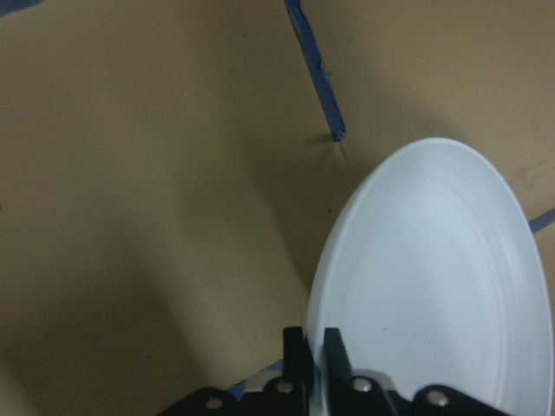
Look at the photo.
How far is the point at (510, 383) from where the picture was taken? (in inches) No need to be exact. It's about 9 in away.
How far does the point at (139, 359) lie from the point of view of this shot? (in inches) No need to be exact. I'd estimate 9 in.
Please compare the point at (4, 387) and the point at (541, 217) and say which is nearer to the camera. The point at (4, 387) is nearer.
